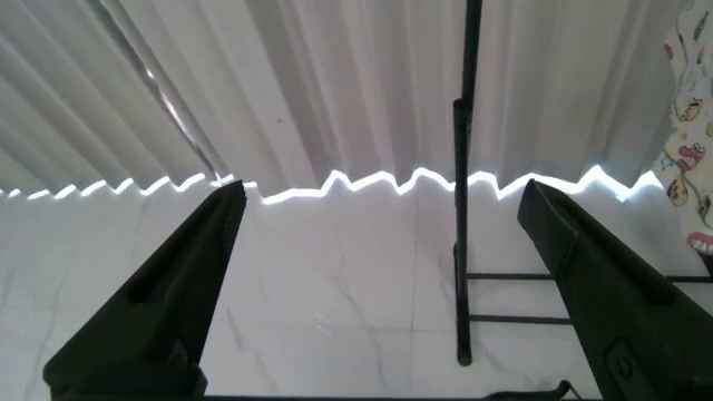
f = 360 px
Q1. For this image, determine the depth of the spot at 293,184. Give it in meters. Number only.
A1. 1.555

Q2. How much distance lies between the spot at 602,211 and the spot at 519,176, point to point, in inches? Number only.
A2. 11.6

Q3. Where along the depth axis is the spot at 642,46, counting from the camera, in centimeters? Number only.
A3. 100.3

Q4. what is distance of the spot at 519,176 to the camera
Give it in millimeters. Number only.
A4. 1374

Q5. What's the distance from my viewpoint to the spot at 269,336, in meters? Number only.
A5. 1.207

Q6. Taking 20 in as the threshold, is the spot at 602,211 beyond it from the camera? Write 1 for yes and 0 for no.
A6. 1

